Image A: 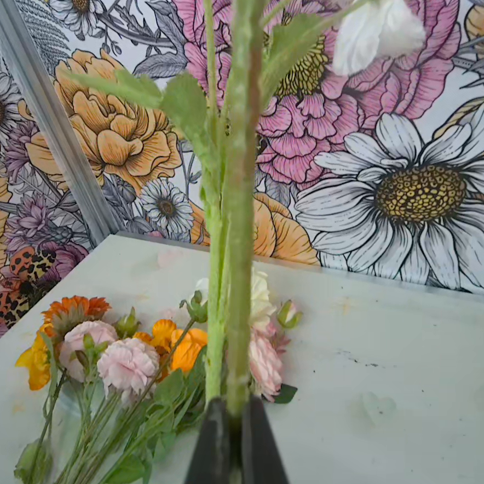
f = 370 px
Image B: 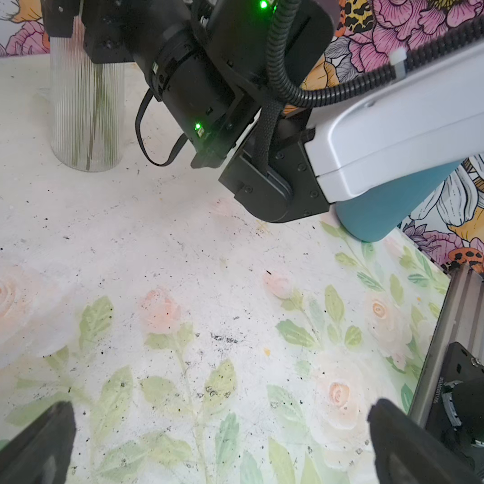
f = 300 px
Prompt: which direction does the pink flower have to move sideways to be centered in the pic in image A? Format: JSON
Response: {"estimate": "right"}

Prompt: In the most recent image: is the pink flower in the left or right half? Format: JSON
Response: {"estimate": "left"}

